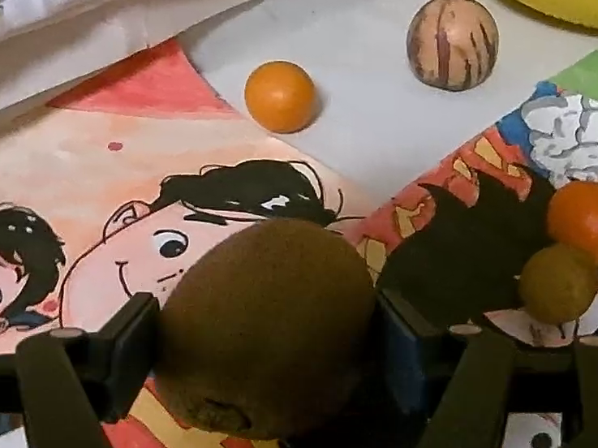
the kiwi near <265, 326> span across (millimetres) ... 49
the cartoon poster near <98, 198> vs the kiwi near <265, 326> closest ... kiwi
